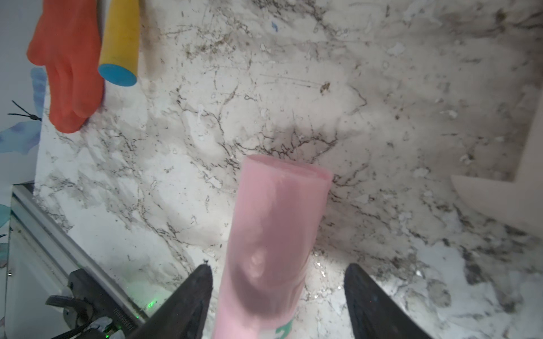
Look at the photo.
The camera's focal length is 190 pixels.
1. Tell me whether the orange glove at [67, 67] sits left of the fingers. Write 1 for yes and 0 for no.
1
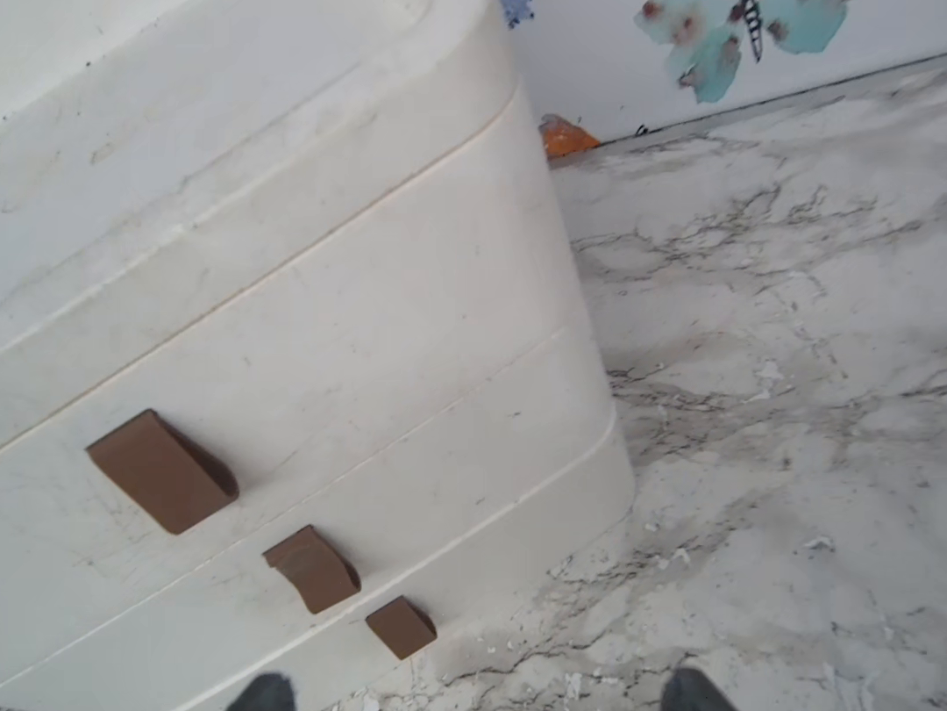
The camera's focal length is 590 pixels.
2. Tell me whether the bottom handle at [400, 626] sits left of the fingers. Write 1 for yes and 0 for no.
1
